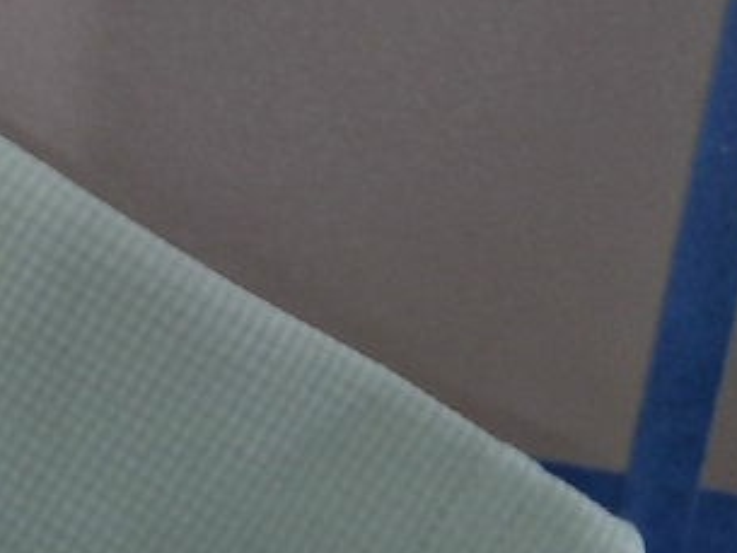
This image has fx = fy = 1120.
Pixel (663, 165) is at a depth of 6.1 inches.
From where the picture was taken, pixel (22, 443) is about 5.9 inches away.
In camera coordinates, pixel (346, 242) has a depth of 6.0 inches.
